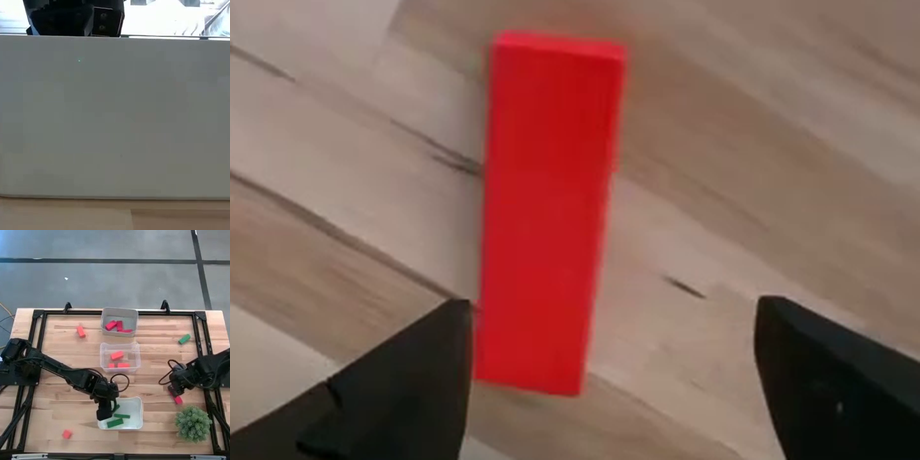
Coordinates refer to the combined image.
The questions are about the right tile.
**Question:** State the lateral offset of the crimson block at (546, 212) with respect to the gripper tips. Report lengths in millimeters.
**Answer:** 13 mm left.

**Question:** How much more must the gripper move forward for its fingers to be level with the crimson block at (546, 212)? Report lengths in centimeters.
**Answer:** Around 4.5 cm.

